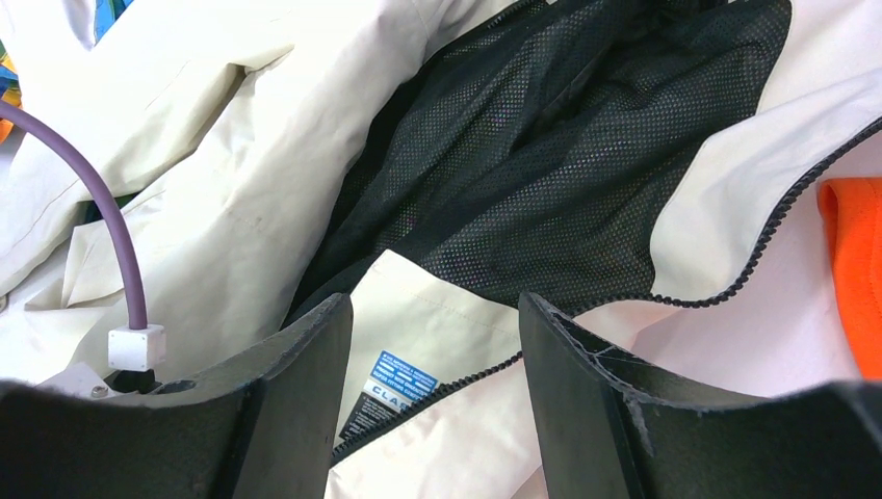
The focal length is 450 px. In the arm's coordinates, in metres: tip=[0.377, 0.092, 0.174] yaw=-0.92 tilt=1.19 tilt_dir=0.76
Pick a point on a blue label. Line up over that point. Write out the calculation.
Blue label: at (404, 374)
Where the gripper would land: (489, 337)
Gap right in the image: about -0.056 m
Gap up in the image: about -0.020 m
Image right, in the arm's axes = (cos(yaw), sin(yaw)) = (cos(-0.92), sin(-0.92)) = (0.606, -0.796)
Image up, in the arm's axes = (-sin(yaw), cos(yaw)) = (0.796, 0.606)
Move = gap right * image right + gap up * image up = -0.056 * (0.606, -0.796) + (-0.020) * (0.796, 0.606) = (-0.050, 0.032) m
Target = tip + move = (0.377, 0.092) + (-0.050, 0.032) = (0.327, 0.124) m
Distance to move = sqrt((-0.050)^2 + 0.032^2) = 0.059 m
Lined up already (within 0.02 m)? 0.059 >= 0.02, so no
